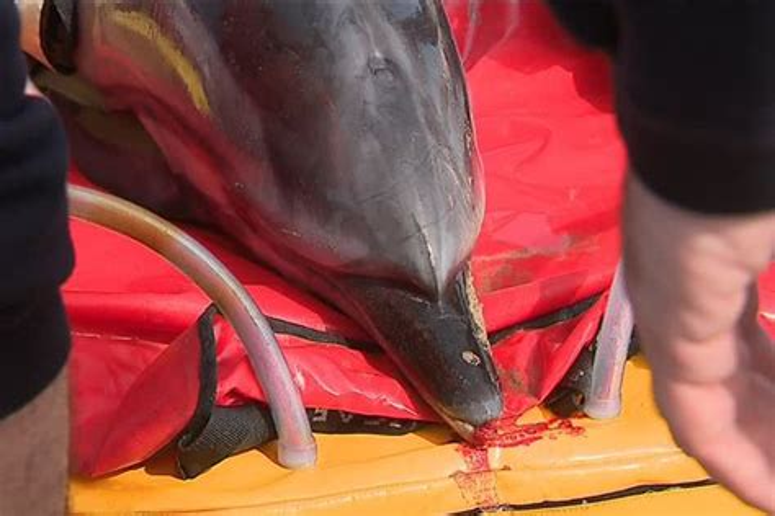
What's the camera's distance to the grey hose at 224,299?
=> Looks like 4.6 ft.
